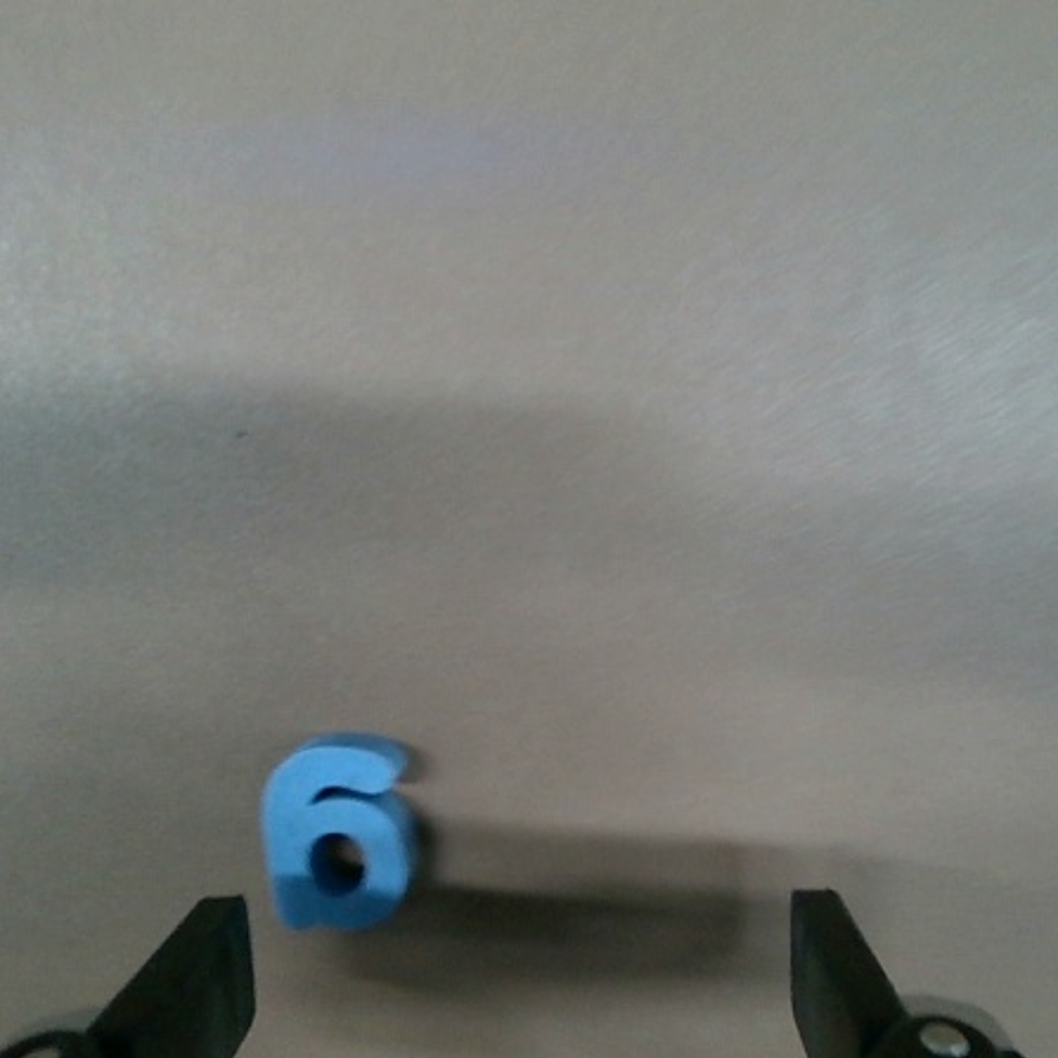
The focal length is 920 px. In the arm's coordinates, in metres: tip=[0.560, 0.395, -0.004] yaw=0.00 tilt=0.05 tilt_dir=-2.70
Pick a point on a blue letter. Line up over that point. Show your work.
Blue letter: at (337, 836)
Where the gripper would land: (522, 905)
Offset right in the image ≈ -0.031 m
Offset up in the image ≈ 0.015 m
Image right, in the arm's axes = (cos(yaw), sin(yaw)) = (cos(0.00), sin(0.00)) = (1.000, 0.000)
Image up, in the arm's axes = (-sin(yaw), cos(yaw)) = (0.000, 1.000)
Move = offset right × image right + offset up × image up = -0.031 × (1.000, 0.000) + 0.015 × (0.000, 1.000) = (-0.031, 0.015) m
Target = tip + move = (0.560, 0.395) + (-0.031, 0.015) = (0.529, 0.410) m
Length of the move = √((-0.031)² + 0.015²) = 0.034 m
Already lined up (within 0.02 m)? 0.034 ≥ 0.02, so no
